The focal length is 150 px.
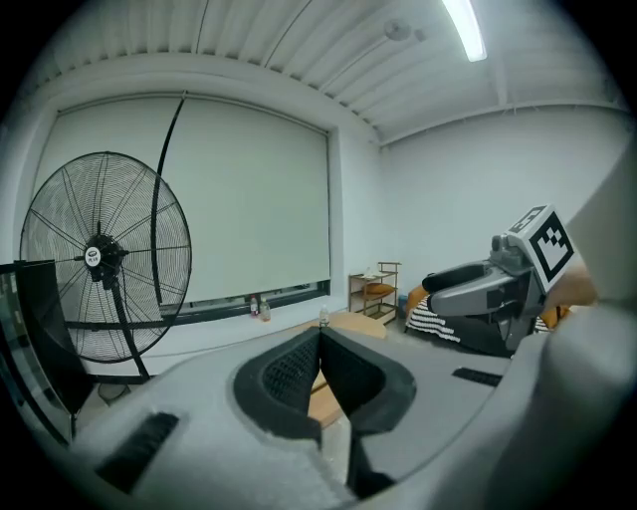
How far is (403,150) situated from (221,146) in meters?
2.601

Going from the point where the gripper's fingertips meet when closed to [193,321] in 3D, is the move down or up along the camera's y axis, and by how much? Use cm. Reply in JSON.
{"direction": "down", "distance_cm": 57.4}

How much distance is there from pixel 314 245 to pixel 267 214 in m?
0.632

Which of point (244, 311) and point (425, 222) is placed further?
point (425, 222)

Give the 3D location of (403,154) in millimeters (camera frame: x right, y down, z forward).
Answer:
(1388, -1659, 2038)

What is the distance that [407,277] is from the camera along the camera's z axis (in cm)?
217.3

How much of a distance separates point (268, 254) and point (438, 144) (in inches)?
110.32

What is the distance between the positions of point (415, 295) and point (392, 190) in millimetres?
1715

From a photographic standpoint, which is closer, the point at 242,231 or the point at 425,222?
the point at 242,231

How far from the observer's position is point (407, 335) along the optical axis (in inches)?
60.84

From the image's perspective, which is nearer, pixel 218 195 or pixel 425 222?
pixel 218 195

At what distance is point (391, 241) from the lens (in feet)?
7.735

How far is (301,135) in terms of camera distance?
1.564 metres

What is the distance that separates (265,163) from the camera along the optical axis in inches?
52.67

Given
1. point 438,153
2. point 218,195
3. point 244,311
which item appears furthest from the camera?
point 438,153

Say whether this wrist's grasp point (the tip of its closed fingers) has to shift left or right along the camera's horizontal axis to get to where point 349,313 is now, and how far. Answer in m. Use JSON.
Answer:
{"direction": "right", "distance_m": 0.264}

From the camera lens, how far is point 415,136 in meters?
1.826

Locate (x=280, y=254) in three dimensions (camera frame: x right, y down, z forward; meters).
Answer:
(-0.403, -0.001, 1.493)

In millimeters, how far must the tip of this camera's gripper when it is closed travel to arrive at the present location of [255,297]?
1425

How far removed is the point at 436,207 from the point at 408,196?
1.534ft

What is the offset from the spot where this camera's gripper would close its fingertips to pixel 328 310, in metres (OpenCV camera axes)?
(0.094, 0.575, 1.523)

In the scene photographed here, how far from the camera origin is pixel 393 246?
2334 millimetres

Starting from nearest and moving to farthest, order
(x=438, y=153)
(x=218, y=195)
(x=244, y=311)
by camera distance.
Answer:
(x=218, y=195), (x=244, y=311), (x=438, y=153)

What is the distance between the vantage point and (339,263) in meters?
1.802

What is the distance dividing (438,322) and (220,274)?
6.993 feet

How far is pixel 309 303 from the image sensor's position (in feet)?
5.677

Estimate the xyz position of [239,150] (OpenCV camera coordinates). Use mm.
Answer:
(-771, -995, 1171)
